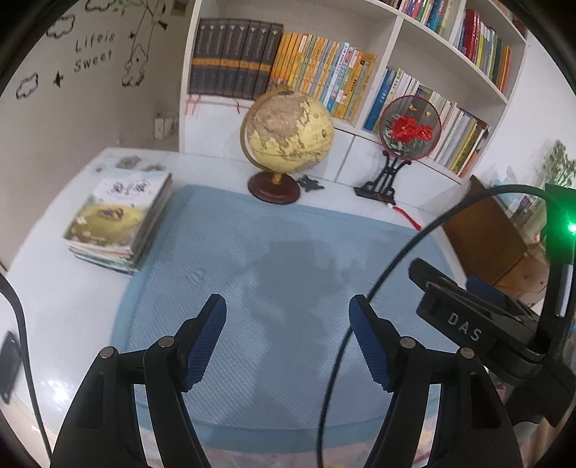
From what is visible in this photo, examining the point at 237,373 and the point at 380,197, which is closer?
the point at 237,373

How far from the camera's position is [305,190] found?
58.9 centimetres

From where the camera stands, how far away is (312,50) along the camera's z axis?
41.1 centimetres

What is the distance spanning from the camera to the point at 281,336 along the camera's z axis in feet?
1.004

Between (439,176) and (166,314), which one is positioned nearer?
(166,314)

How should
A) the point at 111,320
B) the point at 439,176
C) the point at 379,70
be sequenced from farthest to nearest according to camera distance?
the point at 439,176 → the point at 379,70 → the point at 111,320

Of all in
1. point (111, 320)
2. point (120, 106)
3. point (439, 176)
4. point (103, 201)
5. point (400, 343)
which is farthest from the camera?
point (120, 106)

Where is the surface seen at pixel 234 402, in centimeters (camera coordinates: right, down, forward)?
(-6.5, 21.0, 22.5)

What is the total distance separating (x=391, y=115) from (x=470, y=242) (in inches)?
20.51

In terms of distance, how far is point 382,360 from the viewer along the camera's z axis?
71 millimetres

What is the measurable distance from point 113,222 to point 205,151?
1.238 ft

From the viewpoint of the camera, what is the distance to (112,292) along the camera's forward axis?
0.274m

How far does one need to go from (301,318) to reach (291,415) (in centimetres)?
15.5

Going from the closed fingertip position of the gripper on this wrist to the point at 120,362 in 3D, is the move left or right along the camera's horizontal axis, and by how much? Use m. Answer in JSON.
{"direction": "left", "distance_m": 0.067}

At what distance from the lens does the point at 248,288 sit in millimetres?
346

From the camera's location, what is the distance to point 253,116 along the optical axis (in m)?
0.384

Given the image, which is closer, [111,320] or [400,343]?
[400,343]

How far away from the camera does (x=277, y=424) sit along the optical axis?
0.215 meters

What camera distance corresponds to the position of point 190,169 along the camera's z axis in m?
0.541

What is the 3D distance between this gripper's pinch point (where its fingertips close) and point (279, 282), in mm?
242

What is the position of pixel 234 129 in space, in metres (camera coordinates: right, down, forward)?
(-0.141, -0.305, 0.542)

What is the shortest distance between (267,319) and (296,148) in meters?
0.301

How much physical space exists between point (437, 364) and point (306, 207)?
0.482 m

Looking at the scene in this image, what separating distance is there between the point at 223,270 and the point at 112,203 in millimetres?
259

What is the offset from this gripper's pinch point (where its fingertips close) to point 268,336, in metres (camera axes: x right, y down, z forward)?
(-0.024, 0.105, 0.171)

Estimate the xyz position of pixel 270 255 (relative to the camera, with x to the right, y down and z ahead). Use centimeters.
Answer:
(-2.7, 2.7, 40.3)

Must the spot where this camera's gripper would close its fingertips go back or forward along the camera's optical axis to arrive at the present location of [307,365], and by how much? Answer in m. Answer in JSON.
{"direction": "forward", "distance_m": 0.153}
